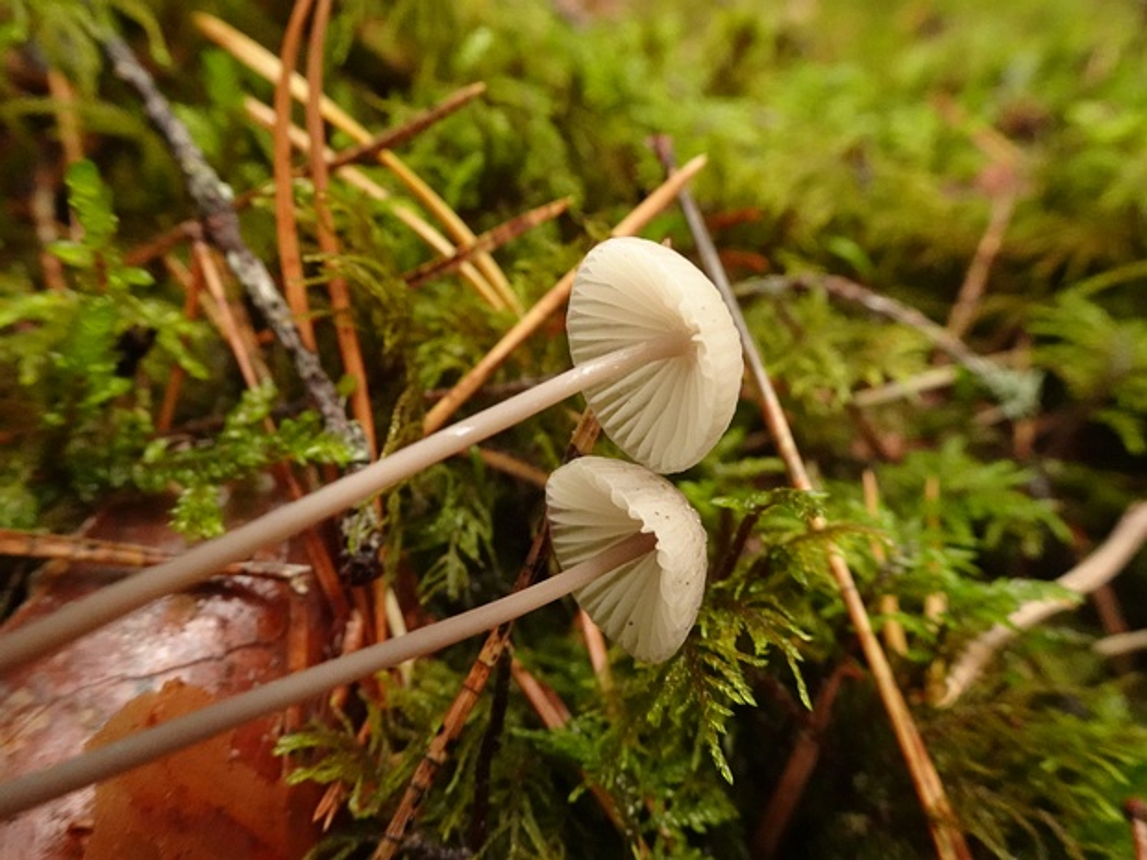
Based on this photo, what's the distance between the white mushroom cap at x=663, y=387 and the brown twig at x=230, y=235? Around 3.1 centimetres.
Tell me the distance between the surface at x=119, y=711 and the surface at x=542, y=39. Around 6.7 centimetres.
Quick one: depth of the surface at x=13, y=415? Around 6.7 centimetres.
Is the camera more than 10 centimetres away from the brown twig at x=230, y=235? No.
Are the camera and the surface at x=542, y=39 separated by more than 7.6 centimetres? Yes.
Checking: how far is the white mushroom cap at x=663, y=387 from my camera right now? Around 6.5 centimetres.
